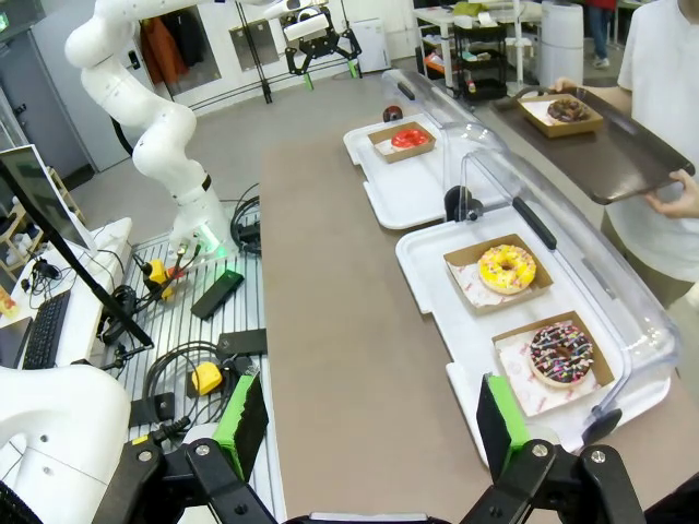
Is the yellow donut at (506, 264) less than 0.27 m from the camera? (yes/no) no
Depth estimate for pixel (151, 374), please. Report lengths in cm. 78.4
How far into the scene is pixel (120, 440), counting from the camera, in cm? 35.5
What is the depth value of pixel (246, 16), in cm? 338.9
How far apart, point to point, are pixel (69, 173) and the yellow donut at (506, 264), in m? 5.024
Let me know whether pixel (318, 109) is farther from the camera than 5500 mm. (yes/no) no
